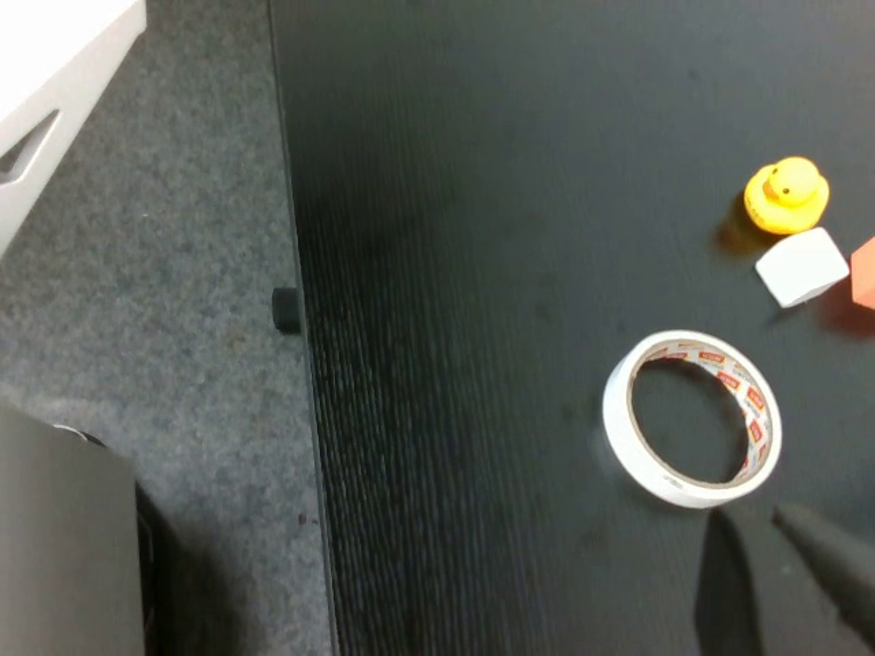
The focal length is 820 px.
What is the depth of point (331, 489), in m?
0.38
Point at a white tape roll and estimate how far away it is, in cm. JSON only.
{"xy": [700, 349], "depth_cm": 45.6}
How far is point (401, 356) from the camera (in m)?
0.41
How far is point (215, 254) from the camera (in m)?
1.16
